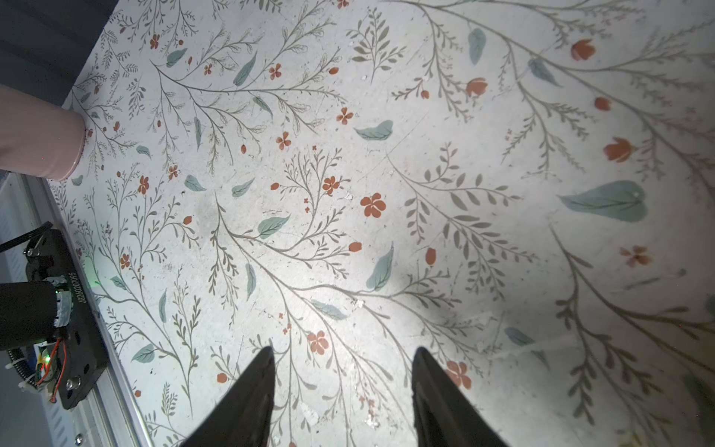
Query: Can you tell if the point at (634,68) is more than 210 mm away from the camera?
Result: No
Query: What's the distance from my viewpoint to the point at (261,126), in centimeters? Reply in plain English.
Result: Looking through the camera, the point at (261,126) is about 21.5 cm away.
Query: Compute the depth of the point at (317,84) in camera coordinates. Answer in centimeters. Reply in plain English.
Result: The distance from the camera to the point at (317,84) is 19.9 cm.
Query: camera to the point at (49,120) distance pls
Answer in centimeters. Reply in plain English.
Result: The point at (49,120) is at a depth of 29.8 cm.
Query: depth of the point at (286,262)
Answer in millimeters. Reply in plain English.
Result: Along the camera's viewing axis, the point at (286,262) is 189 mm out.
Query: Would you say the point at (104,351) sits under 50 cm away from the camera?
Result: Yes
